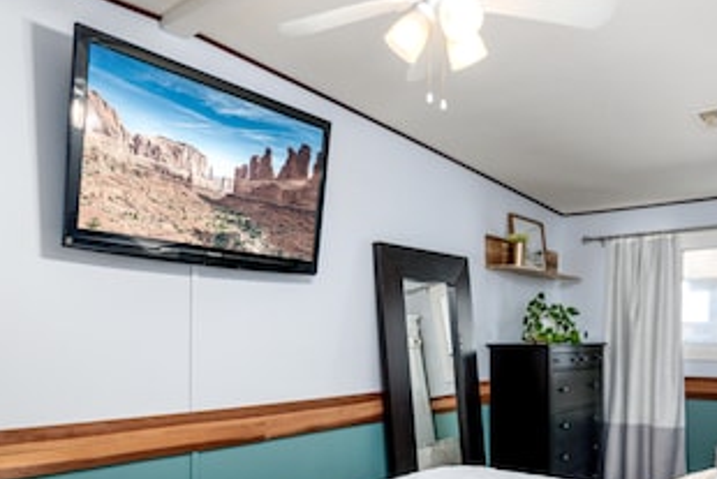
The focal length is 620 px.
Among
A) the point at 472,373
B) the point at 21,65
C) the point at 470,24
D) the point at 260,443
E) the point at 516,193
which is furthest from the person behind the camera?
the point at 516,193

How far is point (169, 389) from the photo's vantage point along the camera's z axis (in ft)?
7.52

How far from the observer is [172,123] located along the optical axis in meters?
2.33

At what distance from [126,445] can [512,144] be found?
261cm

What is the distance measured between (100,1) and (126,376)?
129cm

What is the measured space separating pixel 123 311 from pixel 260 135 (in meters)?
0.89

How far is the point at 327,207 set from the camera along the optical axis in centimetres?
305

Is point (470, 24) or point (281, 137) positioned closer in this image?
point (470, 24)

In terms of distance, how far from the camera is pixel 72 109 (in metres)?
2.06

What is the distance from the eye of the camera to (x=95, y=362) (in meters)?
2.12

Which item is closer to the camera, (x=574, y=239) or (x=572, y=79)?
(x=572, y=79)

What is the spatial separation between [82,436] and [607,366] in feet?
12.8

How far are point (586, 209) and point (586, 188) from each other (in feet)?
2.21

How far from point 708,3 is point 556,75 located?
0.67 m

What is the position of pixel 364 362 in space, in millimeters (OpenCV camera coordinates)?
(35, 641, 3110)

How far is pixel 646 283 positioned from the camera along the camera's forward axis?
4.61 metres

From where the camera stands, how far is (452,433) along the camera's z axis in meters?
3.47

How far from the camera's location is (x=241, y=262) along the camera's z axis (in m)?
2.55

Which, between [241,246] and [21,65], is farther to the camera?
[241,246]

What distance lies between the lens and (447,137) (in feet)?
11.8

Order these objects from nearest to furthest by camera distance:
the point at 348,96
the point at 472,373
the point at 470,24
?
the point at 470,24, the point at 348,96, the point at 472,373

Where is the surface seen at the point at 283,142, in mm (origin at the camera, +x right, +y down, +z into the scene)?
(-306, -381, 2713)

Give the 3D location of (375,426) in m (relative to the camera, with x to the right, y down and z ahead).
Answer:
(0.09, 0.97, 3.08)
